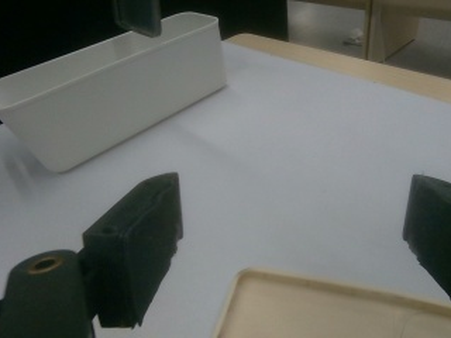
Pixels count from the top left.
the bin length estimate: 25.9 centimeters
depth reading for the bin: 34.6 centimeters
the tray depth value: 20.6 centimeters
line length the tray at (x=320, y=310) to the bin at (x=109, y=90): 31.5 centimeters
